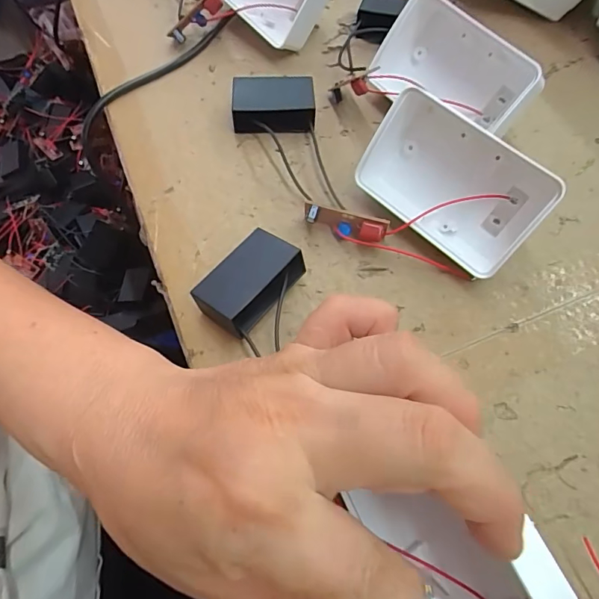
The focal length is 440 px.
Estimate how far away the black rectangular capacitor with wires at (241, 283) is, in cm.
21.4
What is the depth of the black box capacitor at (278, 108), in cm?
27.0
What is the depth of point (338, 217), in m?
0.230
